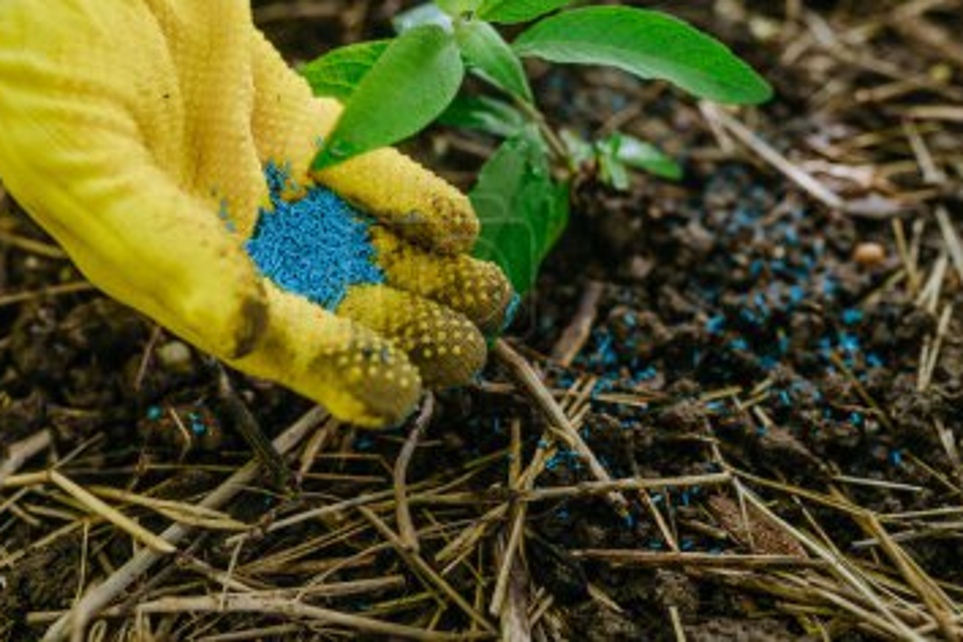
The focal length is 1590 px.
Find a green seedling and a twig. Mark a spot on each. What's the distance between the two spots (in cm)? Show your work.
Green seedling: pixel (496, 61), depth: about 46.9 cm
Twig: pixel (695, 559), depth: about 45.5 cm
Difference across the image: about 15.5 cm
Depth difference = 46.9 - 45.5 = 1.4 cm
Total distance = sqrt(difference across the image^2 + depth difference^2) = sqrt(15.5^2 + 1.4^2) = 15.6 cm
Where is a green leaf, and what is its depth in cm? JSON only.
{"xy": [646, 50], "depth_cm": 47.2}
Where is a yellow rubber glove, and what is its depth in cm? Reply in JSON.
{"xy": [186, 145], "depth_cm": 45.4}
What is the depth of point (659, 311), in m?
0.533
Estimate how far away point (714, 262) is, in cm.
54.8
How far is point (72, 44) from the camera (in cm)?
42.4
